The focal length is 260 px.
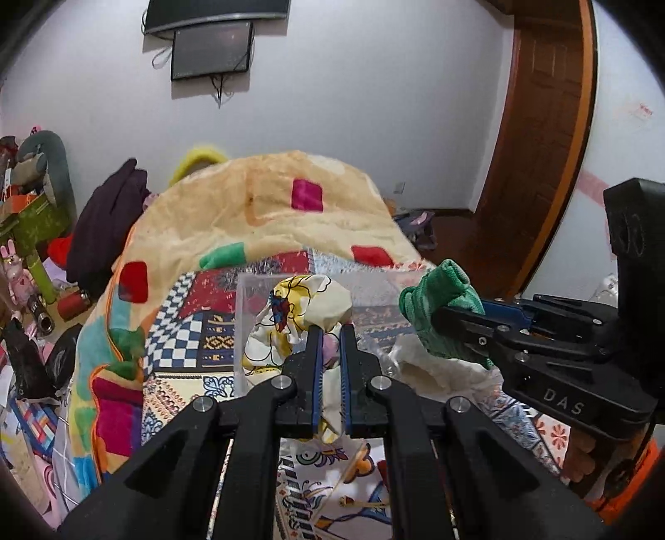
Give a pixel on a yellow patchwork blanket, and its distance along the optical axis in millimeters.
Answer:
[270,216], 572 millimeters

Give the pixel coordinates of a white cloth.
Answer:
[437,370]

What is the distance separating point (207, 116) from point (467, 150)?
1859mm

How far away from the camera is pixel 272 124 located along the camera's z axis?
1.191m

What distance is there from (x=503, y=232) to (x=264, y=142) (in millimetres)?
1882

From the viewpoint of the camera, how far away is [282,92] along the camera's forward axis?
1086mm

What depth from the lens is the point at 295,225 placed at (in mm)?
542

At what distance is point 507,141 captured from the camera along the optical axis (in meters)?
1.518

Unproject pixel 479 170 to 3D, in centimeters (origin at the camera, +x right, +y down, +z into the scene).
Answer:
(129.1, -86.1, 186.3)

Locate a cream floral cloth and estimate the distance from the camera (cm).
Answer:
(299, 308), 13.1 cm

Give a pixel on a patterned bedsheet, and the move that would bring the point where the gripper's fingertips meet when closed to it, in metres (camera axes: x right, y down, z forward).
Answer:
(187, 353), offset (-0.156, 0.057, 0.101)

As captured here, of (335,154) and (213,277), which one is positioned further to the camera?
(335,154)

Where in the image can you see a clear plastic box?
(254, 291)

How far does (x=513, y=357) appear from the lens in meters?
0.082

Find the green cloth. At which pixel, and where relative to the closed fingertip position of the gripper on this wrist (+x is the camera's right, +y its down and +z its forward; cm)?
(437,299), offset (6.1, -1.6, 1.1)

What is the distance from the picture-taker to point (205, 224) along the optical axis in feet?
1.765

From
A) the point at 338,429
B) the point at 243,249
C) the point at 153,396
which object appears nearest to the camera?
the point at 338,429

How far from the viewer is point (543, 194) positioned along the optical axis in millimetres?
1300

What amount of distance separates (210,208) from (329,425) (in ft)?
1.889

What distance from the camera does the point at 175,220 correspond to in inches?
20.70

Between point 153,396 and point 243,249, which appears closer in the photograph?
point 153,396

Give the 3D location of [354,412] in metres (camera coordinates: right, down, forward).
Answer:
(0.006, 0.043, 0.068)

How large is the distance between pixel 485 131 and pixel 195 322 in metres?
2.303
